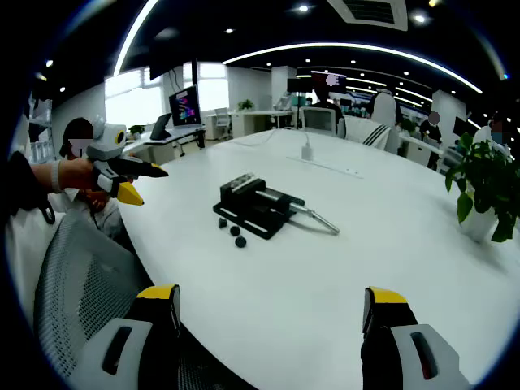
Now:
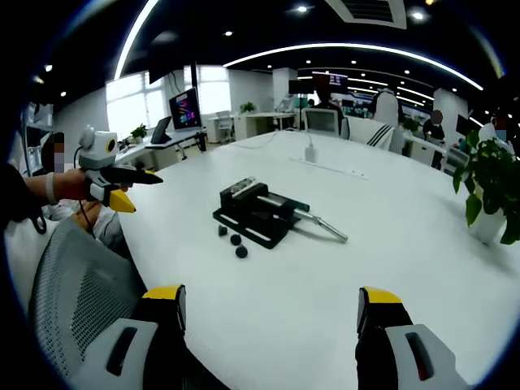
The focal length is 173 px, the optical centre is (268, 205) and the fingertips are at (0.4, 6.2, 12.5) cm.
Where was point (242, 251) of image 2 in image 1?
[241, 241]
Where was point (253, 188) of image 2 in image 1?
[252, 184]
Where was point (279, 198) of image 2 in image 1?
[276, 193]
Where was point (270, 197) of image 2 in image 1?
[268, 191]
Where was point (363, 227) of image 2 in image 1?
[358, 223]
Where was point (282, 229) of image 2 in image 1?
[278, 222]
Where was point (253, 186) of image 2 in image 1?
[252, 181]
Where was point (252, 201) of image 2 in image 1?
[250, 196]
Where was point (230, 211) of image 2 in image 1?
[229, 205]
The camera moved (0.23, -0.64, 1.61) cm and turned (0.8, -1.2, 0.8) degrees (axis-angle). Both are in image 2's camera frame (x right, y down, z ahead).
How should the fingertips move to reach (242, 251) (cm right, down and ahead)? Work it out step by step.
In image 1: (241, 241)
Lens distortion: small
With the camera's turn undone = (241, 241) rotated by (-0.8, 1.2, -0.8) degrees = (245, 244)
Disparity in y = 244 - 251 = -7 px, too small to triangulate
Depth ≈ 24.4 cm
Right of the camera ≈ -3.8 cm
Down from the camera ≈ 6.7 cm
Offset = (right, down, depth) - fingertips = (-3.8, 6.7, 24.4) - (0.4, 6.2, 12.5) = (-4.2, 0.5, 11.9) cm
Would closing now pinch that exact spot? no
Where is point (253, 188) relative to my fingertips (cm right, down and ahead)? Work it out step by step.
In image 1: (252, 184)
Lens distortion: small
With the camera's turn undone = (252, 184) rotated by (-0.8, 1.2, -0.8) degrees = (255, 187)
Disparity in x = 255 - 253 = 2 px, too small to triangulate
Depth ≈ 33.4 cm
Right of the camera = (x - centre x) × depth / focal length = (253 - 268) × 33.4 / 173 = -2.9 cm
Down from the camera = (y - centre y) × depth / focal length = (188 - 205) × 33.4 / 173 = -3.3 cm
Offset = (right, down, depth) - fingertips = (-2.9, -3.3, 33.4) - (0.4, 6.2, 12.5) = (-3.3, -9.5, 20.9) cm
Would closing now pinch that exact spot? no
